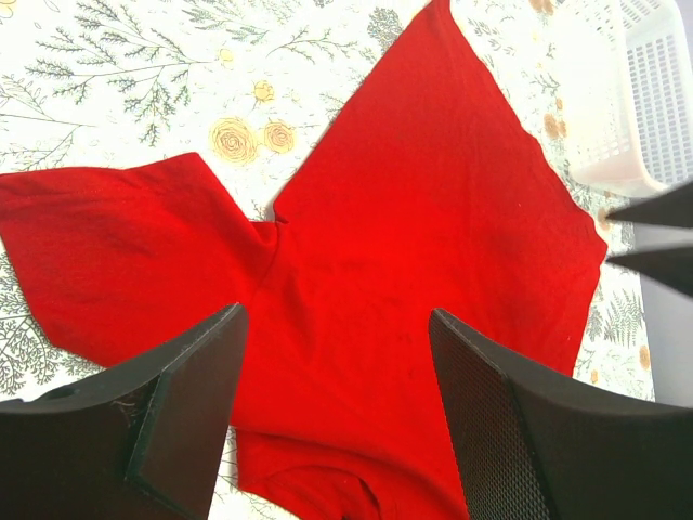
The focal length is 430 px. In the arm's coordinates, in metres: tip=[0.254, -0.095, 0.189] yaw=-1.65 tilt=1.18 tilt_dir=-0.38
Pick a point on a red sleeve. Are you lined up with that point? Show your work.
Red sleeve: at (126, 257)
Going straight down, the gripper lands at: (187, 331)
Error right in the image ≈ -0.043 m
Error up in the image ≈ 0.044 m
Image right, in the arm's axes = (cos(yaw), sin(yaw)) = (cos(-1.65), sin(-1.65)) = (-0.079, -0.997)
Image up, in the arm's axes = (-sin(yaw), cos(yaw)) = (0.997, -0.079)
Move = error right · image right + error up · image up = -0.043 · (-0.079, -0.997) + 0.044 · (0.997, -0.079) = (0.047, 0.039) m
New position = tip + move = (0.254, -0.095) + (0.047, 0.039) = (0.301, -0.056) m
Distance to move = √(0.047² + 0.039²) = 0.061 m
Lined up (within 0.02 m)? 0.061 ≥ 0.02, so no
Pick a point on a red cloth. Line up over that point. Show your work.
Red cloth: at (427, 205)
Going straight down, the gripper lands at: (187, 331)
Error right in the image ≈ 0.229 m
Error up in the image ≈ 0.135 m
Image right, in the arm's axes = (cos(yaw), sin(yaw)) = (cos(-1.65), sin(-1.65)) = (-0.079, -0.997)
Image up, in the arm's axes = (-sin(yaw), cos(yaw)) = (0.997, -0.079)
Move = error right · image right + error up · image up = 0.229 · (-0.079, -0.997) + 0.135 · (0.997, -0.079) = (0.117, -0.239) m
New position = tip + move = (0.254, -0.095) + (0.117, -0.239) = (0.371, -0.334) m
Distance to move = √(0.117² + (-0.239)²) = 0.266 m
Lined up to begin with (within 0.02 m)? 0.266 ≥ 0.02, so no
